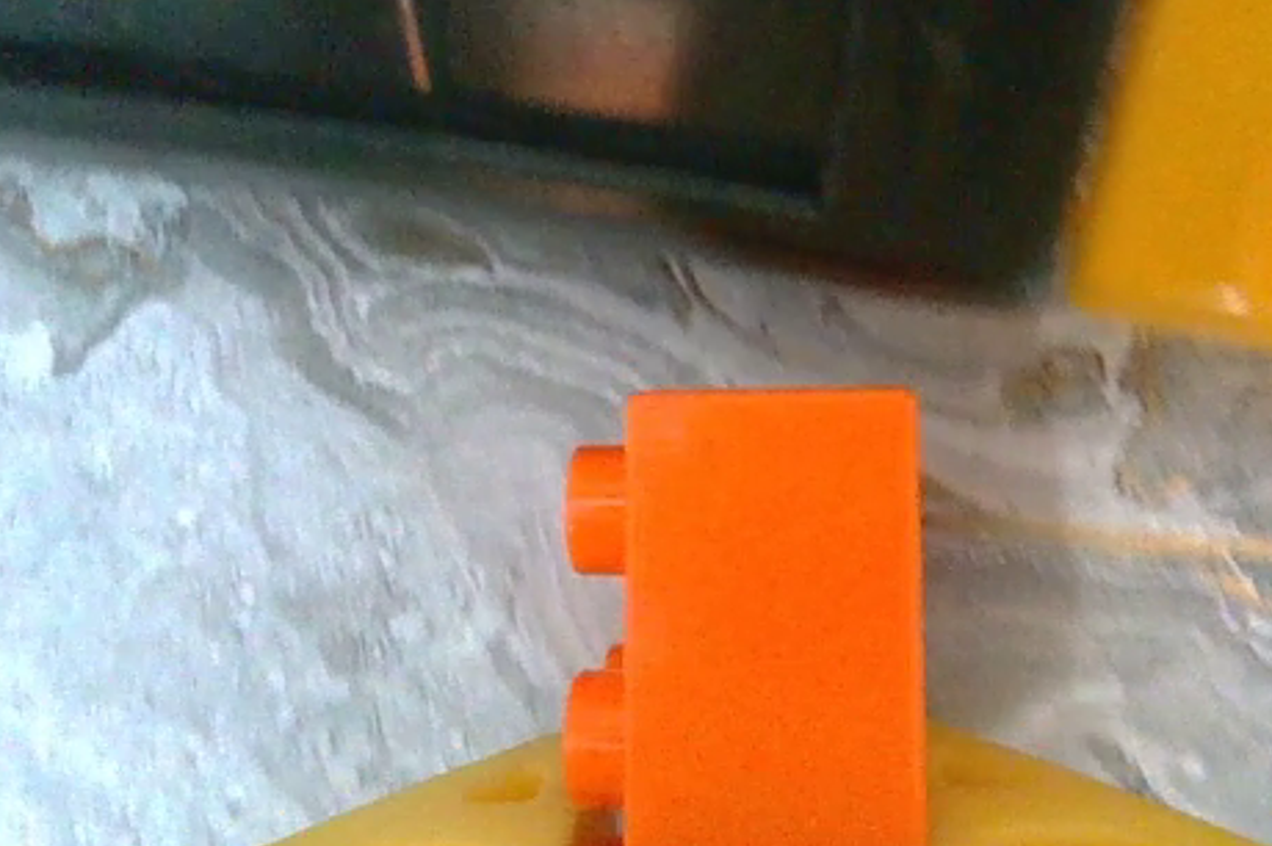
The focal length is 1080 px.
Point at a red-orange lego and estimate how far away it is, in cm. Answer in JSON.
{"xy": [747, 731], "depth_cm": 6.7}
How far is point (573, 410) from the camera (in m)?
0.107
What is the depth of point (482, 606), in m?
0.106
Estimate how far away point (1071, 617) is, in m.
0.097
